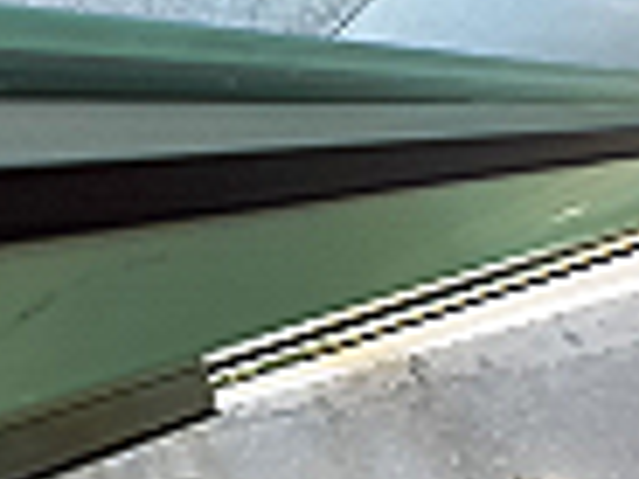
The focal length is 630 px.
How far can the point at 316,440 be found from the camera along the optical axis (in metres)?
1.474

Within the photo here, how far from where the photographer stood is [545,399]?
1094 millimetres

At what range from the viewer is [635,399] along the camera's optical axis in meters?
0.968

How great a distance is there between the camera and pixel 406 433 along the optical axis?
1318 mm

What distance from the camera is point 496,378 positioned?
1.161 metres

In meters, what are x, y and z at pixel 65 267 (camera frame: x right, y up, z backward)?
(-0.062, -0.007, -0.153)

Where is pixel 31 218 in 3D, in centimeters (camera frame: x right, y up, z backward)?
(-6.4, 0.5, -13.8)

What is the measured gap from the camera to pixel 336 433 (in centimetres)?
143.4

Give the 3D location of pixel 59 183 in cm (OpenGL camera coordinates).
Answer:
(-5.9, 1.3, -14.2)

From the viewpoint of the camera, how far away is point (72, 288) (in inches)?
6.27

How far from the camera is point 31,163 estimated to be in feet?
0.459

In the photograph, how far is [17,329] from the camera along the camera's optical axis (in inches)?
6.29
